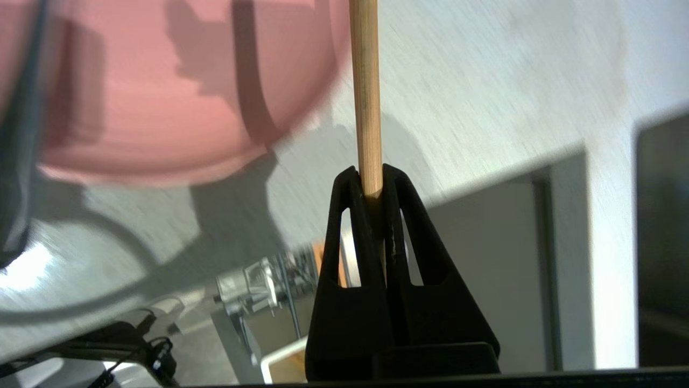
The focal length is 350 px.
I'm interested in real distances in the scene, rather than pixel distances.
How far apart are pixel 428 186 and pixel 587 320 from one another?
298 mm

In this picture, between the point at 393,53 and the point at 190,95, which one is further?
the point at 393,53

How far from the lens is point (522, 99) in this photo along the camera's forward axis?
1.025 ft

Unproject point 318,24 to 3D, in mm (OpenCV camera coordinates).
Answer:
(-12, -94, 188)

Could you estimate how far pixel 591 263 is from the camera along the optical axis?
384 millimetres

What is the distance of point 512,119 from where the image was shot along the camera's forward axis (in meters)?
0.307

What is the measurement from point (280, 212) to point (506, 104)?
0.223 m

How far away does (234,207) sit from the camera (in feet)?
0.632

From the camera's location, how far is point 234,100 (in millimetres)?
177

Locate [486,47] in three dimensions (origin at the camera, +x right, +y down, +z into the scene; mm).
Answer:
(119, -124, 285)

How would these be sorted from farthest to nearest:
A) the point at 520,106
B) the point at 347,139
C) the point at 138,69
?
the point at 520,106 → the point at 347,139 → the point at 138,69

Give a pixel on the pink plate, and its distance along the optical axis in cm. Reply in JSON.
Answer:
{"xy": [161, 91], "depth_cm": 16.6}

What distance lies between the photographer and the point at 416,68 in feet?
0.819

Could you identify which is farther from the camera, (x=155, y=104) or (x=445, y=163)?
(x=445, y=163)

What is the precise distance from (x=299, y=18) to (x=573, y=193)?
0.343 metres

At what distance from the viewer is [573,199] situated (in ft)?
1.230

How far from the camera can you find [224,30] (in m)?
0.174

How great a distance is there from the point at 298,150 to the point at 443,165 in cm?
12.0
